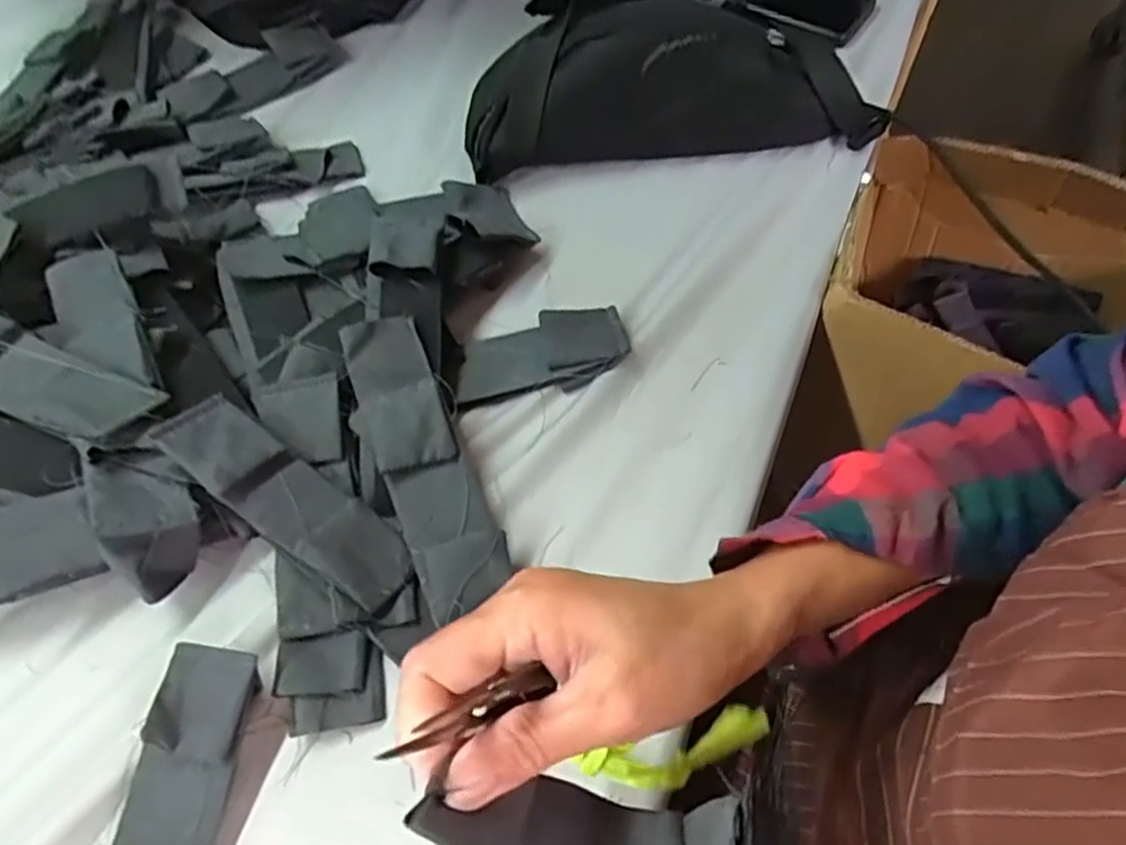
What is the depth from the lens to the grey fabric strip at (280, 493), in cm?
38.3
